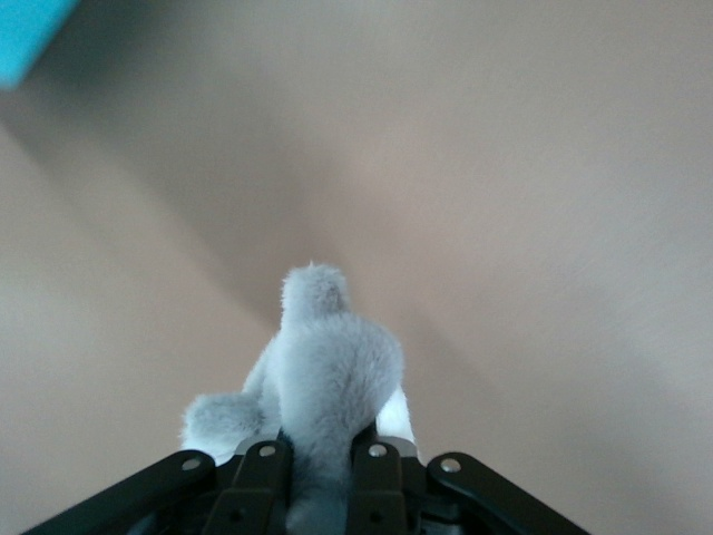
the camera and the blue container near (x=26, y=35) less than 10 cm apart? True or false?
False
